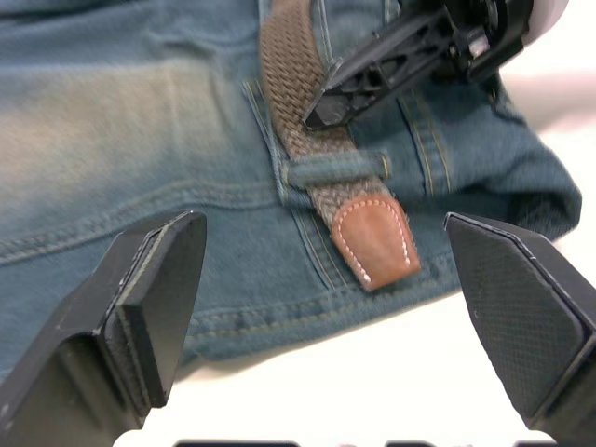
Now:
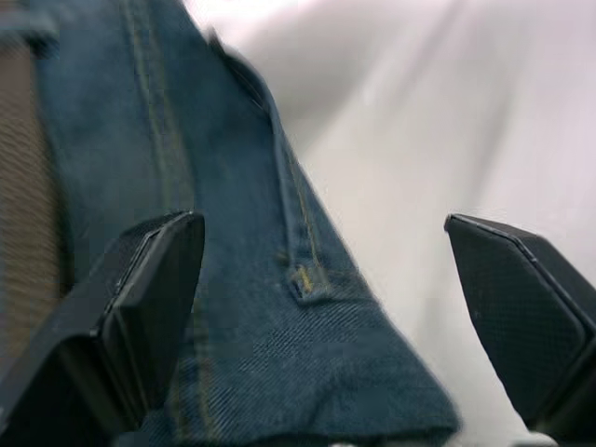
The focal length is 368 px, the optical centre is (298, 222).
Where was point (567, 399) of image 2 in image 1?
on the gripper
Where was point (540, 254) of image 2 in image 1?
on the gripper
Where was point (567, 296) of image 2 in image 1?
on the gripper
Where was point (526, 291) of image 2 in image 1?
on the gripper
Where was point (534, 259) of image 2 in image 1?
on the gripper
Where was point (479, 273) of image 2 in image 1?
on the gripper
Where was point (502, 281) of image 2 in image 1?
on the gripper
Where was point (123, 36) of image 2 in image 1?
out of view
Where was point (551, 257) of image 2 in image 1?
on the gripper
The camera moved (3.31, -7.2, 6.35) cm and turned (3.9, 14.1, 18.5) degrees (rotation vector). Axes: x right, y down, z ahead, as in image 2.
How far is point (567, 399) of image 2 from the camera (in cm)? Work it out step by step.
Same point in image 1: it moves with the camera, so can't triangulate
Depth by eye ≈ 6.1 cm
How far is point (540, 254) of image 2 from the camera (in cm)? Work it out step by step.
Same point in image 1: it moves with the camera, so can't triangulate
Depth by eye ≈ 7.1 cm
